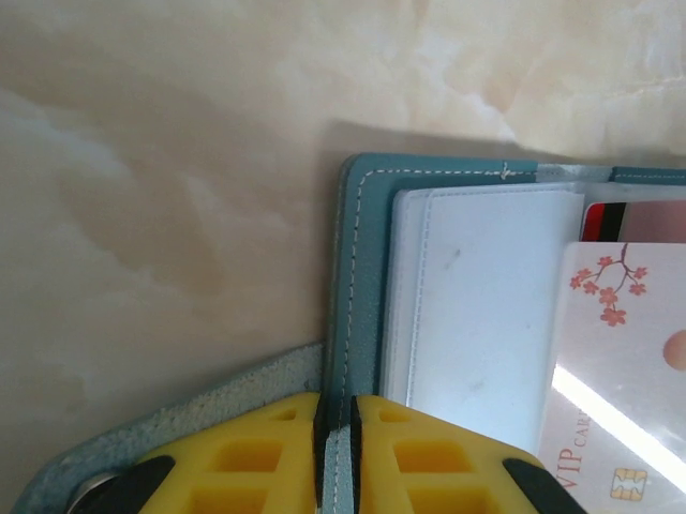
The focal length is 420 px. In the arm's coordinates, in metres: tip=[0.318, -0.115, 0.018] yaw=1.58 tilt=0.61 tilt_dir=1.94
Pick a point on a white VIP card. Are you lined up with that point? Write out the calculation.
White VIP card: pixel (616, 375)
Where the gripper would land if it went straight down: (339, 414)
Error right in the image ~ 0.089 m
Error up in the image ~ -0.009 m, after correcting for the viewing angle (in raw pixels, the point is above the landing spot)
Image right, in the arm's axes = (cos(yaw), sin(yaw)) = (cos(1.58), sin(1.58)) = (-0.009, 1.000)
Image up, in the arm's axes = (-sin(yaw), cos(yaw)) = (-1.000, -0.009)
Move = error right * image right + error up * image up = 0.089 * (-0.009, 1.000) + (-0.009) * (-1.000, -0.009) = (0.008, 0.089) m
New position = tip + move = (0.318, -0.115) + (0.008, 0.089) = (0.326, -0.026) m
Length of the move = sqrt(0.008**2 + 0.089**2) = 0.089 m
Lined up (within 0.02 m)? 0.089 >= 0.02, so no
